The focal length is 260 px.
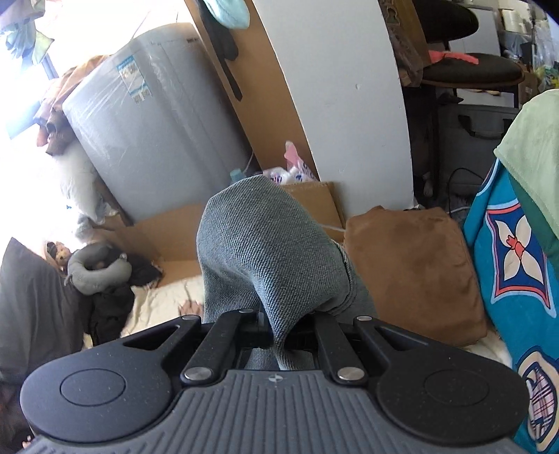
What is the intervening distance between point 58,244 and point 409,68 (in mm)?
1373

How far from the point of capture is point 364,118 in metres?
0.497

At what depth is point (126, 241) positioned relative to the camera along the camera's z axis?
3.182 feet

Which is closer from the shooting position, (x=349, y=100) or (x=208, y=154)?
(x=349, y=100)

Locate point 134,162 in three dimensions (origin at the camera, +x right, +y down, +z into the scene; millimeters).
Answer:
(-484, -252, 742)

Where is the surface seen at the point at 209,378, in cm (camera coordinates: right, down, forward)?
(-1.7, 3.4, 5.6)

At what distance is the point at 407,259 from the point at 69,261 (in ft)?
3.901

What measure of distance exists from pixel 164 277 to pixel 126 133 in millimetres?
573

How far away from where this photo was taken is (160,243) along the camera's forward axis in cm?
97.0

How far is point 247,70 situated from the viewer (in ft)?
2.327

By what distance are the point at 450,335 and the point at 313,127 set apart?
20.37 inches

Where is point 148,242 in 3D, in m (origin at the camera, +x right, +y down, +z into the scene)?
(-0.546, 0.016, 0.981)

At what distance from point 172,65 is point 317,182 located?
0.575 m

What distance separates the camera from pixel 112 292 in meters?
0.805

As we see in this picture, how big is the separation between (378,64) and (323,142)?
0.221 meters

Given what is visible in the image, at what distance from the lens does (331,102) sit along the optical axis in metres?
0.487

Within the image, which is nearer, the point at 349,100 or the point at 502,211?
the point at 502,211

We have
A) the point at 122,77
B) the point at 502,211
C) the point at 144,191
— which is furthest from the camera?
the point at 144,191

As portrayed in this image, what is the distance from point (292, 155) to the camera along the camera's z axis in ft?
2.512

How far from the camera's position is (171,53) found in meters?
0.608

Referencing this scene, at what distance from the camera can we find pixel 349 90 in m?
0.460

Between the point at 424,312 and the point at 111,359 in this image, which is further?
the point at 424,312

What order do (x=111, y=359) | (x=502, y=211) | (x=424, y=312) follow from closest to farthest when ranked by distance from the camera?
(x=111, y=359) < (x=502, y=211) < (x=424, y=312)
